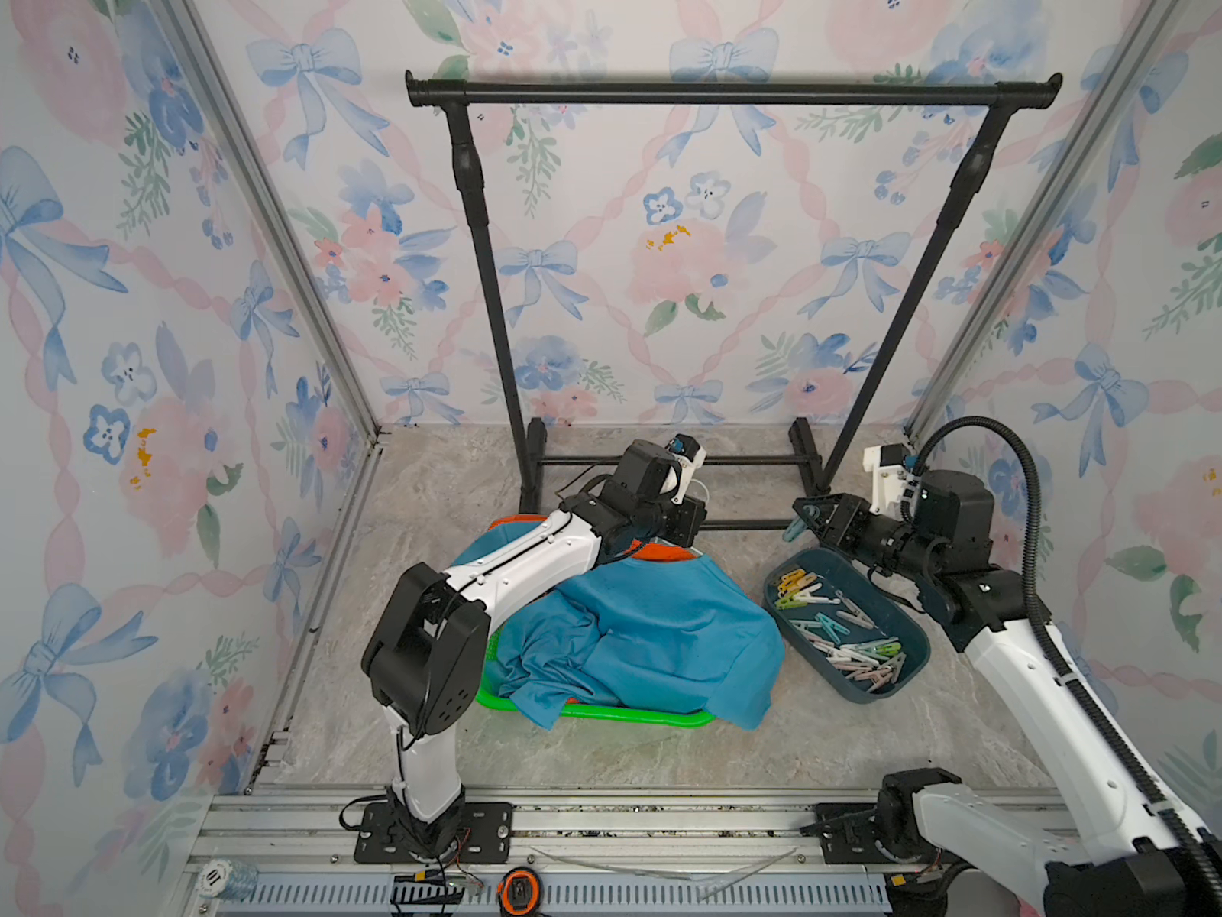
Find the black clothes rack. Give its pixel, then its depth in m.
(813, 481), 1.108 m
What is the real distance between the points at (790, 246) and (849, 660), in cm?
69.0
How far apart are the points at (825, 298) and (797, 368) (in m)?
0.16
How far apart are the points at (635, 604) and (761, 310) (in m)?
0.61
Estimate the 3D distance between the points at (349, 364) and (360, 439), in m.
0.18
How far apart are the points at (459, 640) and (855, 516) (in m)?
0.46
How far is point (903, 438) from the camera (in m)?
1.25
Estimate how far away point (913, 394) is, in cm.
120.8
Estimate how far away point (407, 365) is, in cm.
114.4
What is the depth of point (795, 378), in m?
1.18
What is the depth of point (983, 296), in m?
1.01
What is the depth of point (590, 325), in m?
1.08
